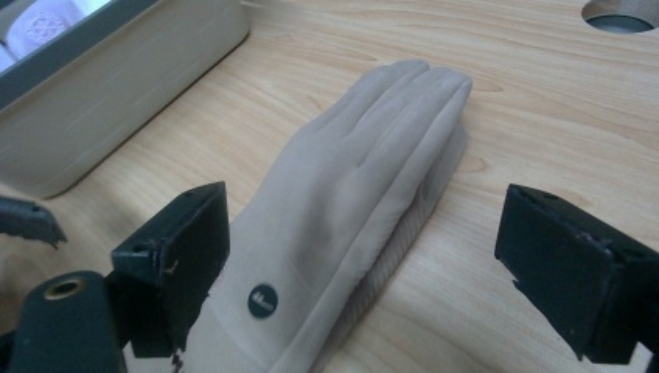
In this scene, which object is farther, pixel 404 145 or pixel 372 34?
pixel 372 34

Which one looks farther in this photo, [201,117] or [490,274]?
[201,117]

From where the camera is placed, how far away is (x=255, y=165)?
237mm

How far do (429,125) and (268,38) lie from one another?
219 millimetres

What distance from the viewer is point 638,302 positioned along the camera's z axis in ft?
0.203

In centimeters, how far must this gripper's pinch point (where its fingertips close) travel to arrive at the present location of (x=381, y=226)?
5.7

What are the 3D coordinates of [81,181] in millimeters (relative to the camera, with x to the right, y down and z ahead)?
(-200, -4, 272)

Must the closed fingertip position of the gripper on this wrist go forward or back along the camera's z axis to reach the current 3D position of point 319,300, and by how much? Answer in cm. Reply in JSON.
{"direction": "forward", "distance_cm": 4.3}

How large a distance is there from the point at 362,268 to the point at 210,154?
0.504 feet

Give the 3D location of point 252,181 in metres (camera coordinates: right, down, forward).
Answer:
(-0.052, -0.003, 0.230)

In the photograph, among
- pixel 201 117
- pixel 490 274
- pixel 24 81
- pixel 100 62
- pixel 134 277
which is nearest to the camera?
pixel 134 277

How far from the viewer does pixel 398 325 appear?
0.157 m

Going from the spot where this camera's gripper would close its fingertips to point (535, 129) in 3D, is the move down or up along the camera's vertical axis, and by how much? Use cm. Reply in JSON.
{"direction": "up", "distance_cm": 4.0}

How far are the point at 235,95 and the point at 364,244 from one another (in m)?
0.191

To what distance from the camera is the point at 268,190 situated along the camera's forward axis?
18.8 cm

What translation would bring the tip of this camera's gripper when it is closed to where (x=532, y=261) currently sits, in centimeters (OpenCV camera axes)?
(4.0, 1.2, -3.1)

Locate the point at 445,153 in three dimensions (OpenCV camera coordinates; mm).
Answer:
(67, -19, 194)

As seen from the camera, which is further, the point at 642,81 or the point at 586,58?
the point at 586,58

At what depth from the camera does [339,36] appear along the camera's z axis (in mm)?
303

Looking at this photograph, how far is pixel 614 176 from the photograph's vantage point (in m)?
0.173

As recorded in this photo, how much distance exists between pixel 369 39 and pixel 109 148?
236mm

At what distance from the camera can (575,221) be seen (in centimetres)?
7.2

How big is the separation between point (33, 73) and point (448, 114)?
259mm

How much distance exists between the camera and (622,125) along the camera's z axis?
18.8 centimetres

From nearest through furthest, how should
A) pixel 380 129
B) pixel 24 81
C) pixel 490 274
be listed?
1. pixel 490 274
2. pixel 380 129
3. pixel 24 81

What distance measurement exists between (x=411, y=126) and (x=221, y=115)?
0.166 meters

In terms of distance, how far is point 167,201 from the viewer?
0.782 feet
